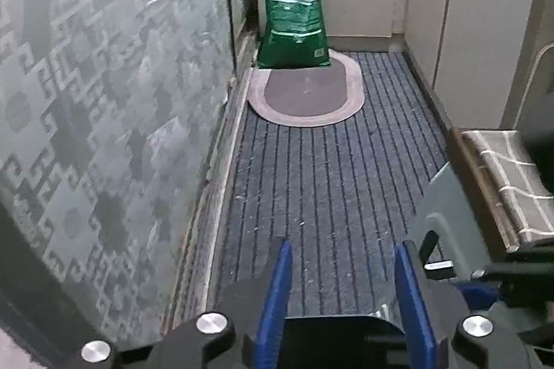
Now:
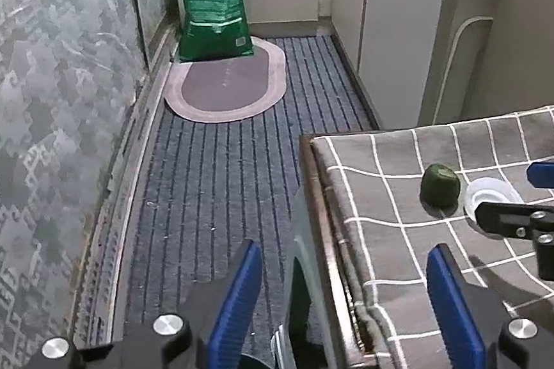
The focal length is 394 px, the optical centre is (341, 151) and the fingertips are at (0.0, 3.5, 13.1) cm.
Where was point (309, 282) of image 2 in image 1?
[450, 247]
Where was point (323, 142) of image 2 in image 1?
[472, 133]
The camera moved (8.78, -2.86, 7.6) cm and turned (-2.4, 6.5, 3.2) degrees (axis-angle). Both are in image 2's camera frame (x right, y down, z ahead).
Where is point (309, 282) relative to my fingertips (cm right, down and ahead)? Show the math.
In image 1: (450, 247)
Lens distortion: too large to triangulate
Depth by eye ≈ 28.2 cm
Right of the camera ≈ -2.3 cm
Down from the camera ≈ 9.9 cm
From the fingertips = (right, down, depth) − fingertips = (-2.3, 9.9, 28.2) − (0.0, 3.5, 13.1) = (-2.3, 6.4, 15.1) cm
Between the fingers? no
